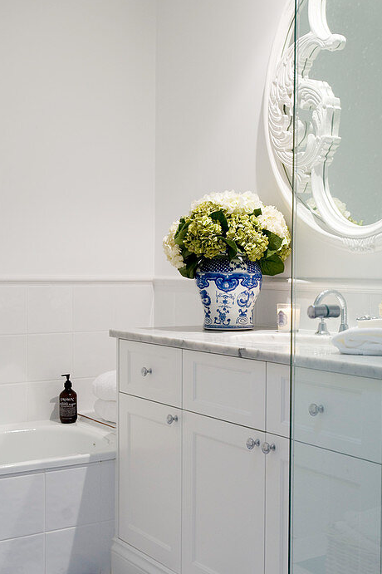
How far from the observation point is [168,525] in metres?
2.28

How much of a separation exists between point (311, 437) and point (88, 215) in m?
2.44

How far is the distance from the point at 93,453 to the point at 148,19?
6.76ft

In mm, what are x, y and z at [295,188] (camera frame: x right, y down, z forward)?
(153, -143, 1054)

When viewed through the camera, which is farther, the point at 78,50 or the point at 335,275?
the point at 78,50

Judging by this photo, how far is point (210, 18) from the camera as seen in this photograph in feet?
10.1

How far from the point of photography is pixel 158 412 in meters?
2.36

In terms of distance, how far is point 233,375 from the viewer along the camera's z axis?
6.56 feet

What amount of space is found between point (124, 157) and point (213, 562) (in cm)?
199

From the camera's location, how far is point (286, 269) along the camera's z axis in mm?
2647

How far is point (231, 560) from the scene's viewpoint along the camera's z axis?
6.51ft

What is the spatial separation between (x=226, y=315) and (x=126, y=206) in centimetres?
116

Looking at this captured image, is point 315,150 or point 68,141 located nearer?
point 315,150

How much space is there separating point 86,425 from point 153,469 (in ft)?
2.33

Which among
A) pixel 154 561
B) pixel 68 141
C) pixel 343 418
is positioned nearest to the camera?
pixel 343 418

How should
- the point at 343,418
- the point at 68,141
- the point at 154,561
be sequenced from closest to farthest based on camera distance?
the point at 343,418 → the point at 154,561 → the point at 68,141

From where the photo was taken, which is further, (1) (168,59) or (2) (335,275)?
(1) (168,59)

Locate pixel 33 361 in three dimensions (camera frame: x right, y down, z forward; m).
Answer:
(-0.68, 0.32, 3.15)

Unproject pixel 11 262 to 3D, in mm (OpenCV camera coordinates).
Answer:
(-760, -105, 3115)

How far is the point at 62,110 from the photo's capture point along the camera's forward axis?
3247 millimetres

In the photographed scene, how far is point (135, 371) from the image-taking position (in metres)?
2.51

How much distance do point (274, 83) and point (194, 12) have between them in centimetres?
76

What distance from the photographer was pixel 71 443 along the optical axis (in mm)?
2982
